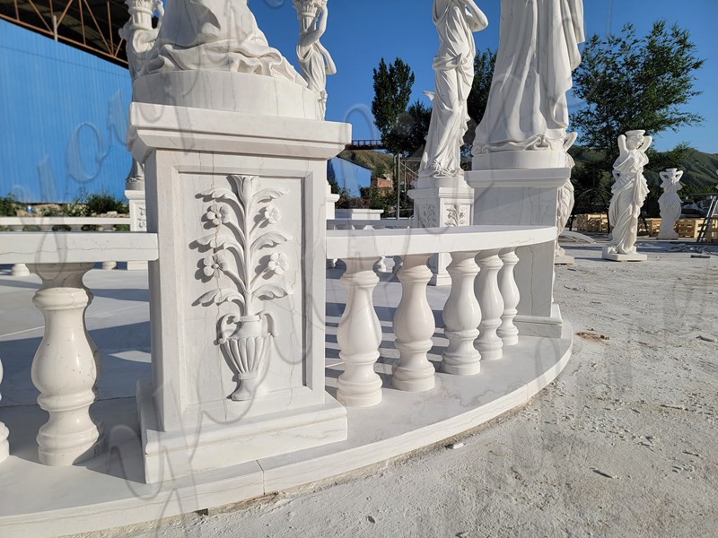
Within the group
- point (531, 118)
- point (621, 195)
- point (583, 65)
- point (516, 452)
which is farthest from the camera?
point (583, 65)

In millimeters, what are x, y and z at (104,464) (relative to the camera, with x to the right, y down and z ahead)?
(-883, 681, 1606)

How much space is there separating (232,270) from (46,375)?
703mm

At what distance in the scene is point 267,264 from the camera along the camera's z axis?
5.32 feet

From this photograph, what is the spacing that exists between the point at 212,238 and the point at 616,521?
159 cm

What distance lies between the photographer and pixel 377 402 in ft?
6.87

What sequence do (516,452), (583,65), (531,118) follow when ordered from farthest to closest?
(583,65) → (531,118) → (516,452)

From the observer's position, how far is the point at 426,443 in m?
1.90

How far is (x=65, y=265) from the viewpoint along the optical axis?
58.5 inches

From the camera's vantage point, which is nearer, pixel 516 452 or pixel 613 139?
pixel 516 452

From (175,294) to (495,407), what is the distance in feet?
4.98

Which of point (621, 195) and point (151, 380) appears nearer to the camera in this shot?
point (151, 380)

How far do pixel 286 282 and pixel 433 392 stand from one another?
1005 mm

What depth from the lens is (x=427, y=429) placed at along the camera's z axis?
6.21 ft

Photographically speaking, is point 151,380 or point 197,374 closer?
point 197,374

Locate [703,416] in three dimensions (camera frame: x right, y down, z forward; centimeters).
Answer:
(168, 72, 226)

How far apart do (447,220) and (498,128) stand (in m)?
3.08

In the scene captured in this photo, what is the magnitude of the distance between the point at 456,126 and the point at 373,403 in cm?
582

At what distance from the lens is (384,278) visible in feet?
21.6

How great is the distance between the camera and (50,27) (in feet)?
60.6

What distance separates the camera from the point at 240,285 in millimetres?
1610

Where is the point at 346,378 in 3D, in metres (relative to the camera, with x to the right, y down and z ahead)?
(-0.05, 0.49, 2.08)

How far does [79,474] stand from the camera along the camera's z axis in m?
1.54
